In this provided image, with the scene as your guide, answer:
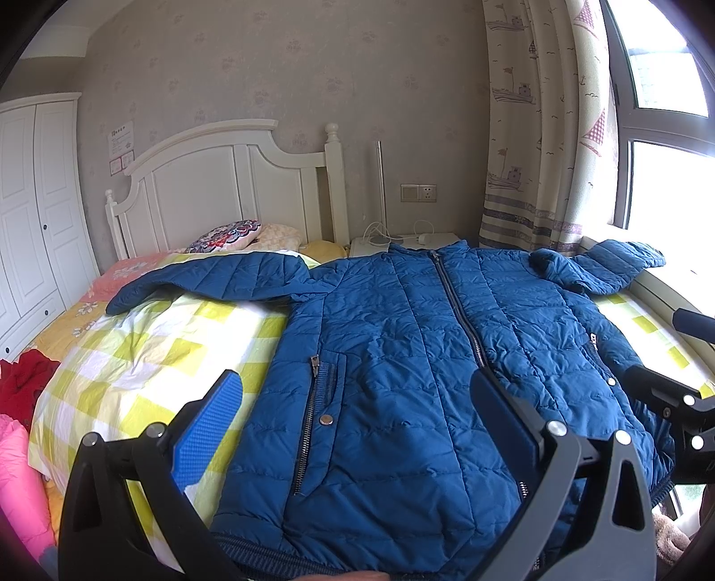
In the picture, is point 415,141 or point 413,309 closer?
point 413,309

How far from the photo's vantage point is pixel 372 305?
1.495ft

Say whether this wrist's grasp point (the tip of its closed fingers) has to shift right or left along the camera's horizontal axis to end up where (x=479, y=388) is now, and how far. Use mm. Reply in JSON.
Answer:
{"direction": "right", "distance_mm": 52}

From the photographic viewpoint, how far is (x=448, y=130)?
111.0 centimetres

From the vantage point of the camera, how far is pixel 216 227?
51.92 inches

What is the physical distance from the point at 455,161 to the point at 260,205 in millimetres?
989

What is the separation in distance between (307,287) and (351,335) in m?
0.145

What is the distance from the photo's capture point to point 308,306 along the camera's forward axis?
1.479ft

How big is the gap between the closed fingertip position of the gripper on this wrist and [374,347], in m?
0.225

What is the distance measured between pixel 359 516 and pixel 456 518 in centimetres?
7.4

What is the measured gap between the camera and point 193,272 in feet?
1.534

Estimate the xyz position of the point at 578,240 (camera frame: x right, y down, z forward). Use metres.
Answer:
(0.644, -0.156, 0.601)

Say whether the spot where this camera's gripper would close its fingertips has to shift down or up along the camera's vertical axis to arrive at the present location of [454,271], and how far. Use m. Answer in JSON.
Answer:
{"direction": "up", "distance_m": 0.080}

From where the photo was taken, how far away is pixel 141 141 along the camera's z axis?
3.561 ft

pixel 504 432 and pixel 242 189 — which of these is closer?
pixel 504 432

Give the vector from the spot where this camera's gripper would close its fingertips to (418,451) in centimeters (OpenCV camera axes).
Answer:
(5.4, 10.1, 7.7)

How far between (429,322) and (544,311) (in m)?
0.193

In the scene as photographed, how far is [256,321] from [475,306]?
14.07 inches

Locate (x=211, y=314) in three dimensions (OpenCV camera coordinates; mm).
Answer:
(-237, 33, 407)

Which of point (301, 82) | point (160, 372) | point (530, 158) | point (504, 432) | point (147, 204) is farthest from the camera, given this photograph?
point (147, 204)

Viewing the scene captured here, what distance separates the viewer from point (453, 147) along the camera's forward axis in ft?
3.757

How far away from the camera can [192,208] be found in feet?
4.183

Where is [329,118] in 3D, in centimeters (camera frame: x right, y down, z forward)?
(-12.5, -82.6, 110.6)

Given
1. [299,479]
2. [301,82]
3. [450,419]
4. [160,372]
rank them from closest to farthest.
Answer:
[299,479]
[450,419]
[160,372]
[301,82]

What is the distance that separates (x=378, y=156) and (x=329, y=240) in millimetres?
476

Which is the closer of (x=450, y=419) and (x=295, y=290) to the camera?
(x=450, y=419)

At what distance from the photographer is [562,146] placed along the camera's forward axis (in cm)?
57.8
